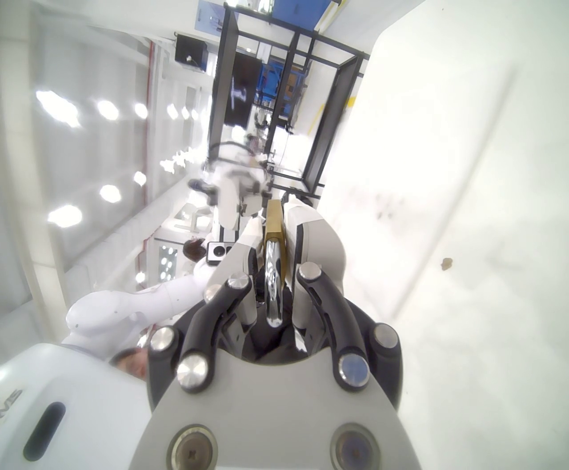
Need depth of the spot at pixel (349, 369) from the camera. (Unit: inches)
Its depth is about 2.3 inches.
how much behind the spot at pixel (263, 246) is the spot at pixel (104, 190)
(Unit: inches)
About 141.0 inches further away.
Depth reading at the spot at pixel (170, 382) (inches)?
Around 2.4 inches.
Estimate the distance between the camera and the spot at pixel (512, 172). (Unit: inches)
About 6.6 inches.
Would you say the spot at pixel (121, 286) is behind the spot at pixel (334, 105), depth-wise, from the camera's view? Answer yes or no.
yes
